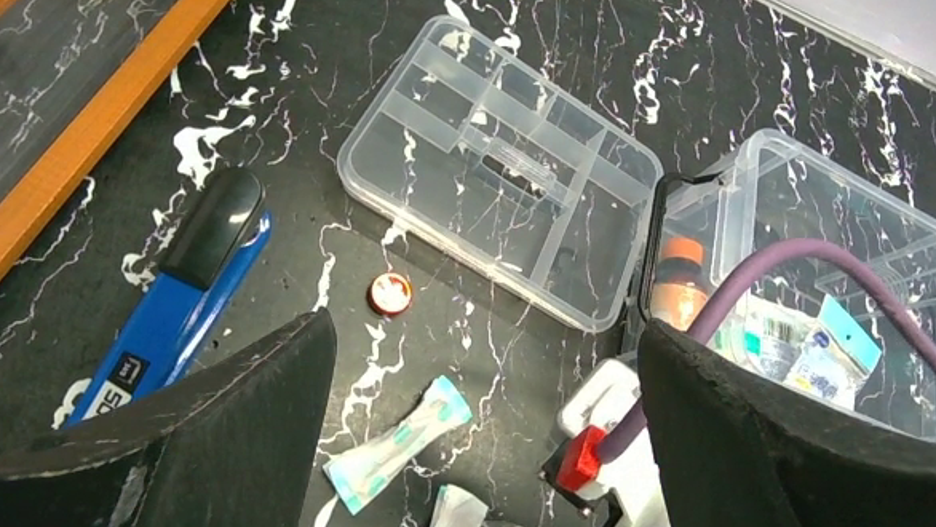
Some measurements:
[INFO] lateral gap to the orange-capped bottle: Right 12.4 cm.
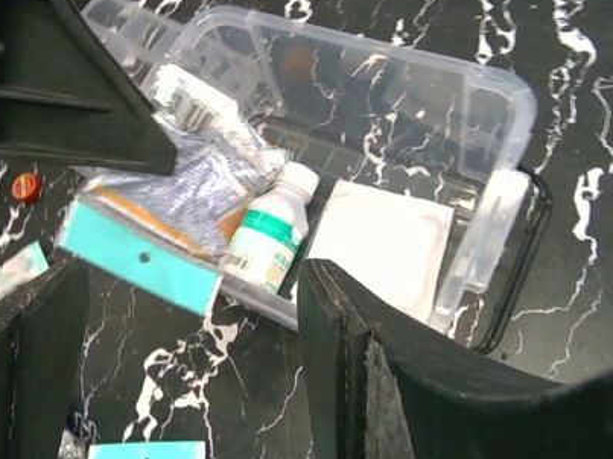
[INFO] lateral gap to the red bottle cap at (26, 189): Left 16.1 cm.
